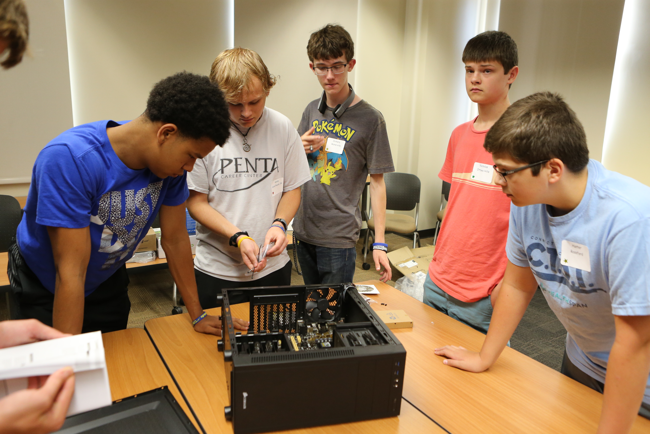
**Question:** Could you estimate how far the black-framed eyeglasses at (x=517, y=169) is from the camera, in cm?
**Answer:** approx. 113.3 cm

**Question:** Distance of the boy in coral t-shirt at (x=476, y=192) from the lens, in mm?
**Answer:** approx. 1617 mm

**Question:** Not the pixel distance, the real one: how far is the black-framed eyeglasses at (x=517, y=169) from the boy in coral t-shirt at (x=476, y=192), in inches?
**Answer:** approx. 19.2 in

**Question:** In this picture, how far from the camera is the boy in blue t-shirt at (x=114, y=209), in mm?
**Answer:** approx. 1269 mm

